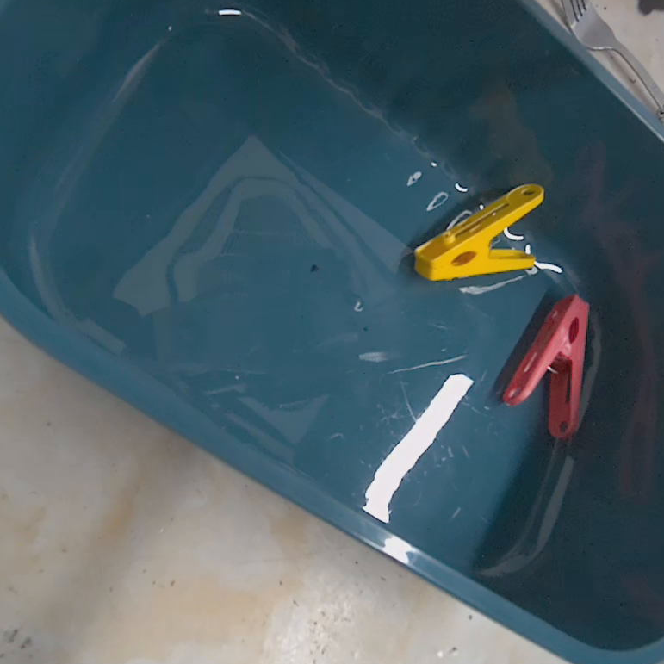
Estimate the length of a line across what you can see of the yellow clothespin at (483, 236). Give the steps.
Actual span ≈ 2.6 cm
Edge pixels: (471, 216), (505, 271)
Span in pixels = √((505 − 471)² + (271 − 216)²) = 65 px
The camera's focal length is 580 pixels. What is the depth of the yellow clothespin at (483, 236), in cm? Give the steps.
Depth = focal length × actual span / span in pixels = 580 × 2.6 / 65 = 23.2 cm
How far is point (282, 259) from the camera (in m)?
0.201
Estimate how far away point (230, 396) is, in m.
0.187
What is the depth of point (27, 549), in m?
0.164
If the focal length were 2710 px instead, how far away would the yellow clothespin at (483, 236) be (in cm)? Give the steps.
Depth = focal length × actual span / span in pixels = 2710 × 2.6 / 65 = 108.4 cm
